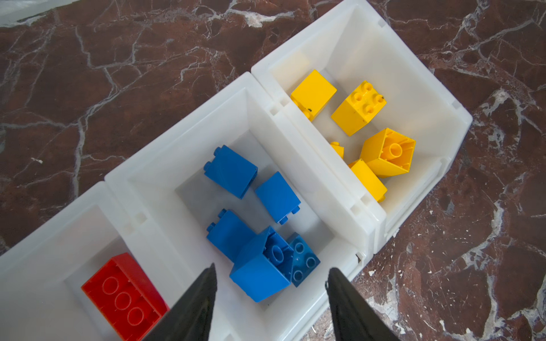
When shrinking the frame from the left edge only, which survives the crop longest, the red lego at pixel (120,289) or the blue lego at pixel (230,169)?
The blue lego
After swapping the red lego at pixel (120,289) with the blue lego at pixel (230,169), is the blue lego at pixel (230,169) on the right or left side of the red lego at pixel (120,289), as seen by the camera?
Left
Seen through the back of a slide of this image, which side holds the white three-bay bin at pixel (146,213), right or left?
Right
